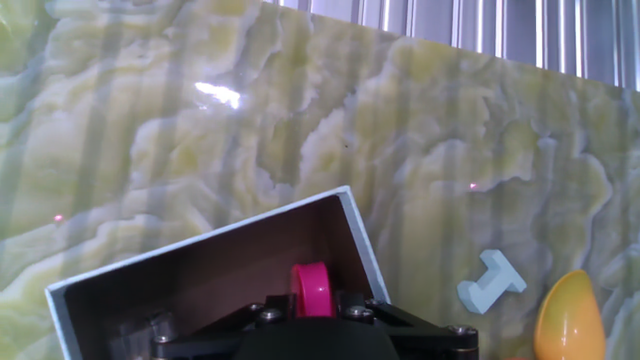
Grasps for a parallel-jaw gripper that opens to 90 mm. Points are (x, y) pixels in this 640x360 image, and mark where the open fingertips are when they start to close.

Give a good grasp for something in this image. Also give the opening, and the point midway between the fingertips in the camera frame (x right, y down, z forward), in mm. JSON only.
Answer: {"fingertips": [[464, 259], [500, 307]], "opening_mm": 42, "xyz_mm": [112, 75, 318]}

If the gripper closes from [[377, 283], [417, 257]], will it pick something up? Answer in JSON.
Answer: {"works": false, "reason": "finger_hits_object"}

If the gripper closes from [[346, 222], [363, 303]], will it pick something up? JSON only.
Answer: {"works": false, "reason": "finger_hits_object"}

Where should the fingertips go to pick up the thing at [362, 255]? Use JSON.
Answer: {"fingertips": [[325, 250], [367, 224]]}

